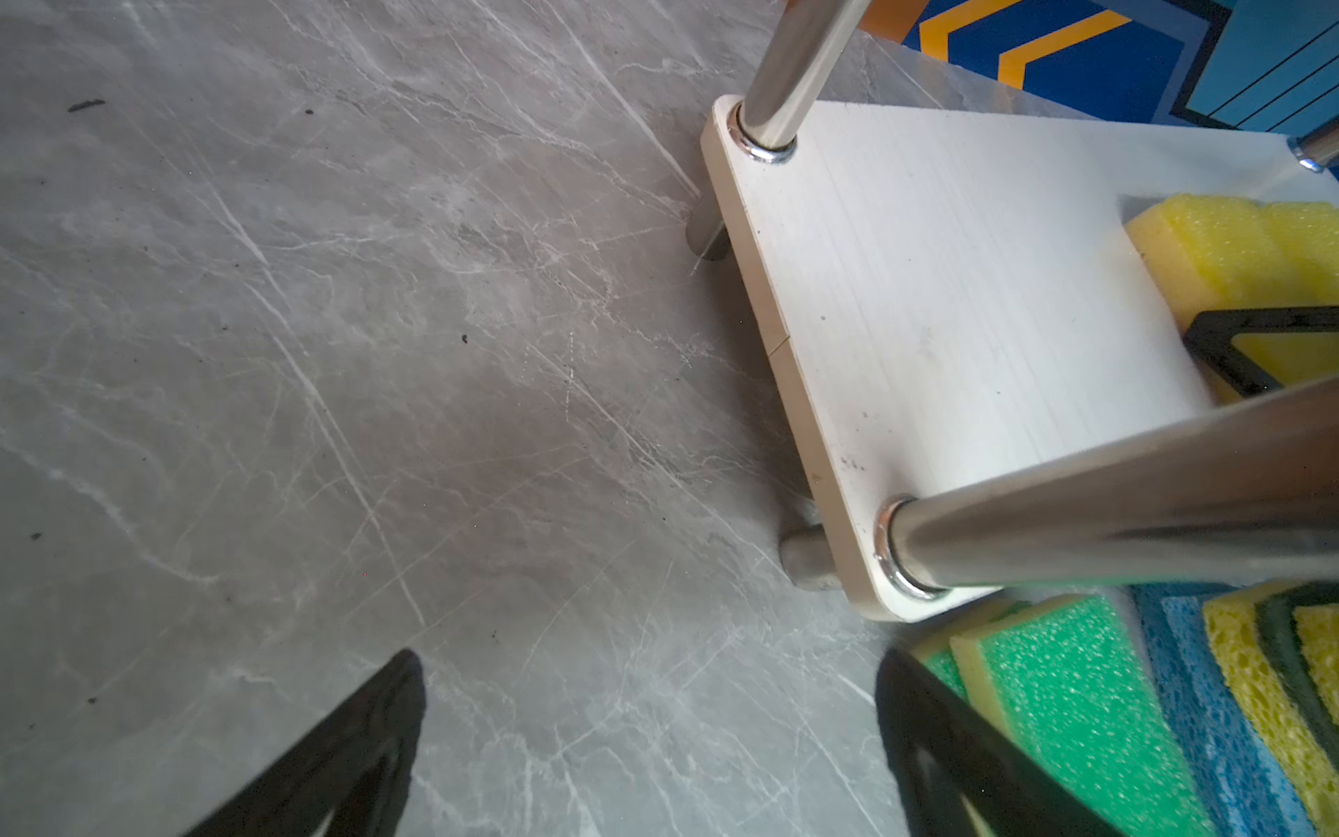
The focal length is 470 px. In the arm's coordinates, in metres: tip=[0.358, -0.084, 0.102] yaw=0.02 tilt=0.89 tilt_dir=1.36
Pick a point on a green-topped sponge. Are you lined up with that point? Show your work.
Green-topped sponge: at (1053, 672)
Spot straight below the gripper: (583, 655)
Gap right in the picture: about 0.168 m
Gap up in the picture: about -0.008 m
Picture right, in the arm's axes = (cos(yaw), sin(yaw)) = (cos(0.02), sin(0.02)) = (1.000, 0.020)
Picture up, in the arm's axes = (-sin(yaw), cos(yaw)) = (-0.020, 1.000)
Move = gap right * picture right + gap up * picture up = 0.168 * (1.000, 0.020) + (-0.008) * (-0.020, 1.000) = (0.168, -0.005) m
Goal = tip + move = (0.358, -0.084) + (0.168, -0.005) = (0.526, -0.089) m
Length of the move = sqrt(0.168^2 + (-0.005)^2) = 0.168 m
Lined up (within 0.02 m)? 0.168 >= 0.02, so no
